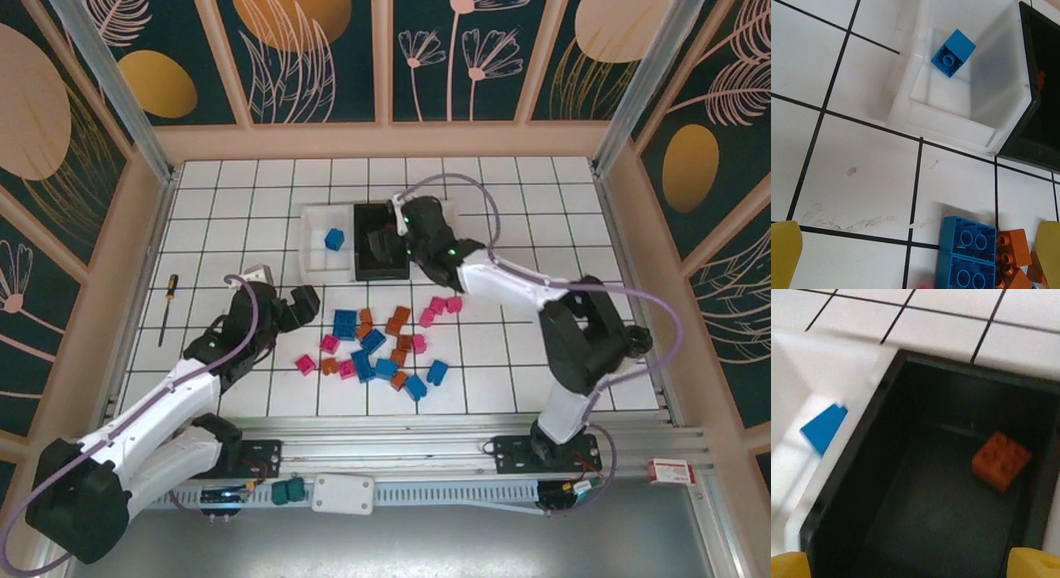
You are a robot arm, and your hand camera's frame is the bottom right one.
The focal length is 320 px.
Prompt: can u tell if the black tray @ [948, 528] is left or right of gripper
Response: right

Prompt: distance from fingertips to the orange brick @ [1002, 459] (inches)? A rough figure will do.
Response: 6 inches

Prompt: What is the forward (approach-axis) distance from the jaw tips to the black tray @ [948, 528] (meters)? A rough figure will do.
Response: 0.12 meters

